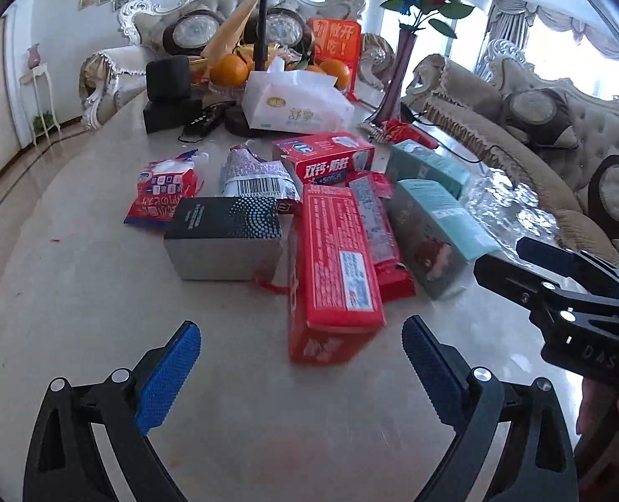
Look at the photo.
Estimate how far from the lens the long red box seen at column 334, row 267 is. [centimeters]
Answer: 12.0 cm from the camera.
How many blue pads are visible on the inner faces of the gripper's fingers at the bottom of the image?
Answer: Two, one on each finger
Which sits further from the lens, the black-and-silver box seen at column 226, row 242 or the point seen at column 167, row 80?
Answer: The point seen at column 167, row 80.
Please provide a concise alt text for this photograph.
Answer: A robotic gripper is positioned before a cluster of packaged goods on a pale, glossy table in an ornately furnished living room.
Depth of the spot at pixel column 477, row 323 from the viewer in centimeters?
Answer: The spot at pixel column 477, row 323 sits about 16.0 cm away.
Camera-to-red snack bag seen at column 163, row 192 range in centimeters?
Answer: Roughly 17.3 cm from the viewpoint.
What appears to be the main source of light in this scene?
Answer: Daylight from the windows in the background
